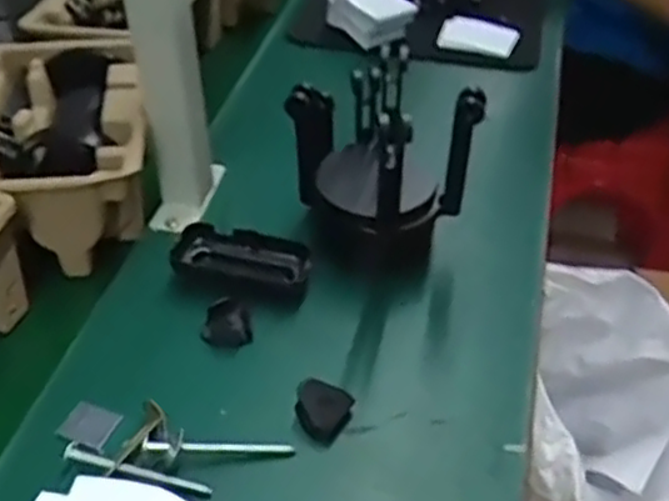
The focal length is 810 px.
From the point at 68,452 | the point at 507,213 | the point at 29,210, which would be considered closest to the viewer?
the point at 68,452

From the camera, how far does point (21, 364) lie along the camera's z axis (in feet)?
2.131

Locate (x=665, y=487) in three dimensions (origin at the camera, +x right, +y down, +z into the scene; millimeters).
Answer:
(348, 250, 846)

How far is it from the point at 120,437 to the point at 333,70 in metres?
0.476

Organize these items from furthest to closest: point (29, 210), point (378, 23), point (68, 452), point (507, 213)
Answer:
point (378, 23) → point (507, 213) → point (29, 210) → point (68, 452)

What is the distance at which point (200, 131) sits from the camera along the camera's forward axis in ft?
2.256

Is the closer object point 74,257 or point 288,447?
point 288,447

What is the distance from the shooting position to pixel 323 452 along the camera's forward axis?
550 millimetres

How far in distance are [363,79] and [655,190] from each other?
0.716 meters

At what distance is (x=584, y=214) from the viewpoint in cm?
141.7

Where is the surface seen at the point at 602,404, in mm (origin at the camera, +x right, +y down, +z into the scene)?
(345, 198, 1041)

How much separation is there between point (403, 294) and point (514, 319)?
10.7 centimetres

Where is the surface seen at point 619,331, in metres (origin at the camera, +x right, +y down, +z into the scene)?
(0.343, 0.098, 0.973)

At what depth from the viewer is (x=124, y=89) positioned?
27.25 inches

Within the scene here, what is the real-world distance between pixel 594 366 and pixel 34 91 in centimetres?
72.0

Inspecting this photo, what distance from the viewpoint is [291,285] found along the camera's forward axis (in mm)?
632

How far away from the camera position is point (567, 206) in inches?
56.55

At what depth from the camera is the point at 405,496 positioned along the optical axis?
0.528 meters

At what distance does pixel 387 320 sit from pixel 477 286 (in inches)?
3.49

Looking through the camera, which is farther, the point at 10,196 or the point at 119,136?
the point at 119,136

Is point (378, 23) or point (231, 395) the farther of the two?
point (378, 23)

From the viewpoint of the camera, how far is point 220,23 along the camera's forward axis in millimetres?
965

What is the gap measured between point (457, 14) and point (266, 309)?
51.5 centimetres
